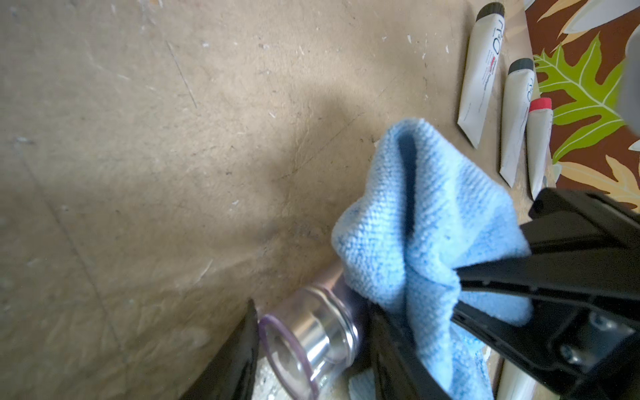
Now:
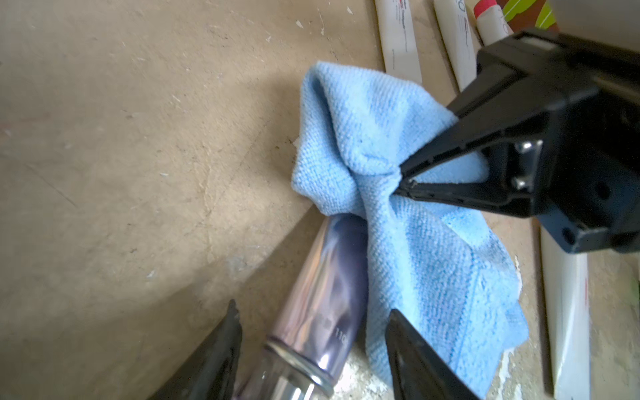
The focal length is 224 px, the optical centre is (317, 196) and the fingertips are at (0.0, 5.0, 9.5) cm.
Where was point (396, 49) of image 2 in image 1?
[473, 105]
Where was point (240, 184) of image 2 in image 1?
[325, 157]
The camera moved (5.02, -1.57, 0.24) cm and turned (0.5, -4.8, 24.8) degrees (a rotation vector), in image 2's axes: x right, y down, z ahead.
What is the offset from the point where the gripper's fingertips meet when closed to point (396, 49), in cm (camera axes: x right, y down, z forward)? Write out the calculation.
In image 1: (473, 105)
Lens distortion: small
With the camera's turn undone = (473, 105) rotated by (-0.5, 4.8, -24.8) degrees = (445, 38)
Parallax in x = 445 - 396 = 49 px
Pixels from centre = 445 - 317 = 128 px
Depth = (focal length * move right - pixels from centre * move ahead) / parallax = (224 * 5.02 - 128 * 0.24) / 49 = (1124.48 - 30.72) / 49 = 1093.76 / 49 = 22.3 cm
Right of the camera ≈ 7.9 cm
Down from the camera ≈ -13.8 cm
Offset = (right, down, depth) - fingertips = (7.9, -13.8, 22.3) - (0.0, 5.0, 9.5) = (7.9, -18.8, 12.8) cm
If I closed now, would that point be between the fingertips? no
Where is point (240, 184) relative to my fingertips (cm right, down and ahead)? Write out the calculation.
In image 1: (325, 157)
Lens distortion: small
With the camera's turn undone = (325, 157) rotated by (-0.5, 4.8, -24.8) degrees = (327, 155)
Parallax in x = 327 - 240 = 87 px
Pixels from centre = 327 - 317 = 10 px
Depth = (focal length * move right - pixels from centre * move ahead) / parallax = (224 * 5.02 - 10 * 0.24) / 87 = (1124.48 - 2.4) / 87 = 1122.08 / 87 = 12.9 cm
Right of the camera = (x - centre x) * depth / focal length = (240 - 317) * 12.9 / 224 = -4.4 cm
Down from the camera = (y - centre y) * depth / focal length = (184 - 196) * 12.9 / 224 = -0.7 cm
Offset = (right, down, depth) - fingertips = (-4.4, -0.7, 12.9) - (0.0, 5.0, 9.5) = (-4.4, -5.7, 3.4) cm
If I closed now, would that point be between the fingertips? no
